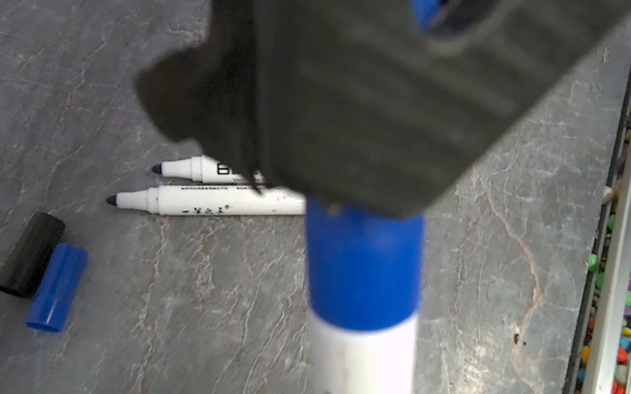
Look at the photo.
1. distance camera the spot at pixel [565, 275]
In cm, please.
24.7 cm
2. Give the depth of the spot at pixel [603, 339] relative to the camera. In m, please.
0.237 m
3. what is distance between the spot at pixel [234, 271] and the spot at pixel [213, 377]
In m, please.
0.047 m
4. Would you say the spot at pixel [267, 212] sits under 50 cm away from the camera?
Yes
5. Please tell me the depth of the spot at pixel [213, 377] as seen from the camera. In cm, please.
20.0 cm
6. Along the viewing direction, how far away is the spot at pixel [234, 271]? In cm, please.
22.4 cm
